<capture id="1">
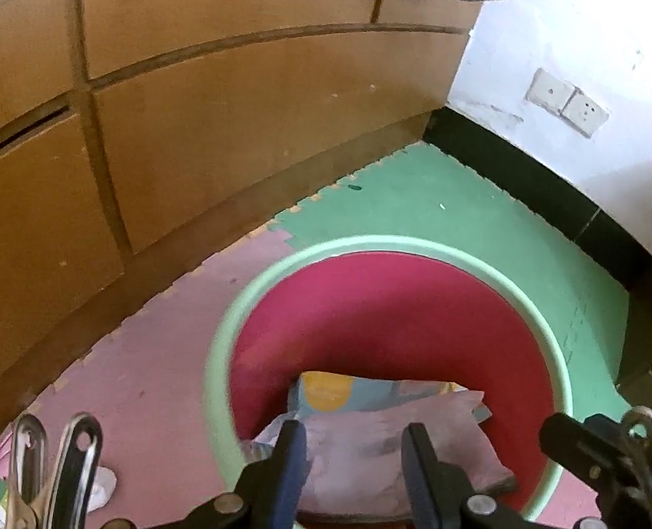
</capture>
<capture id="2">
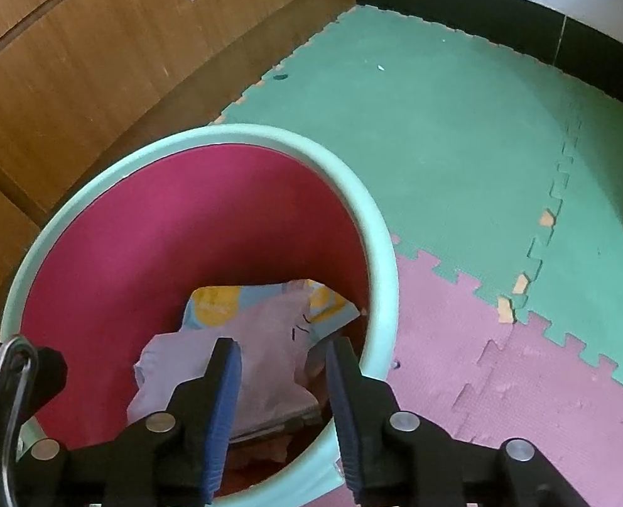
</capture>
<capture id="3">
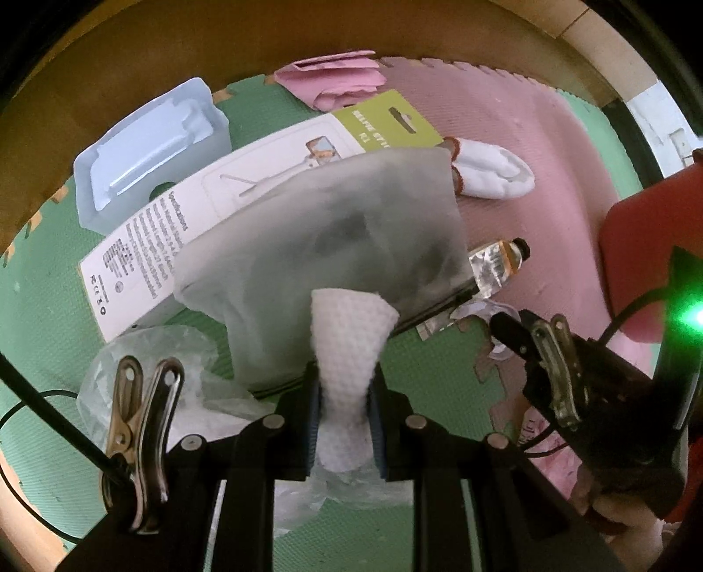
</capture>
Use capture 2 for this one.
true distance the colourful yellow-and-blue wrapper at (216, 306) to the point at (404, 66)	558 mm.
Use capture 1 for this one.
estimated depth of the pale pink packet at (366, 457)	255 mm.
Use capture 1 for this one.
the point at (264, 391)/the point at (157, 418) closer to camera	The point at (264, 391).
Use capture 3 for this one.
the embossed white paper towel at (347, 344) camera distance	111 mm.
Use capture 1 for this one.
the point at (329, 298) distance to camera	319 mm.
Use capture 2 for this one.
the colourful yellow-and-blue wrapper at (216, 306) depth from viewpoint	376 mm.
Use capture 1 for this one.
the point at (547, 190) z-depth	809 mm.
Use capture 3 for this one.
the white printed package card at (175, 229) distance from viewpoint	106 mm.
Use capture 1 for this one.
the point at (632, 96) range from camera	548 mm.
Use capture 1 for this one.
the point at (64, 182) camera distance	277 mm.
